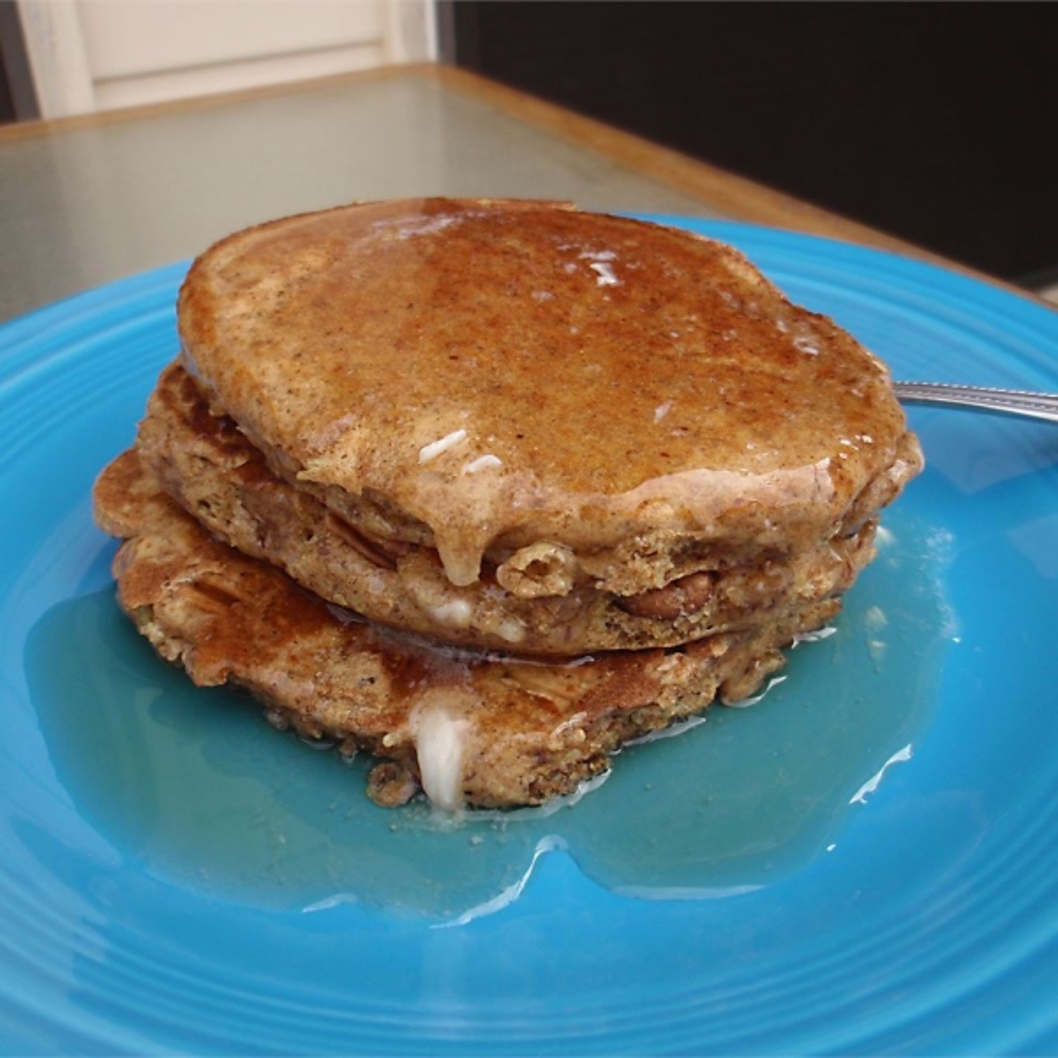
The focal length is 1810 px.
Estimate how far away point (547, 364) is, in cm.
27.9
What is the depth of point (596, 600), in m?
0.273
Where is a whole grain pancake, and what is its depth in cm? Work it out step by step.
Position in the image: (543, 390)
Opposite edges: (184, 321), (919, 464)
Size in the image = sqrt((919 - 184)^2 + (464 - 321)^2) = 749 px
Actual size: about 11.5 cm
Distance from the camera = focal length * actual size / size in the image = 1810 * 11.5 / 749 = 27.8 cm
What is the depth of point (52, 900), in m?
0.245
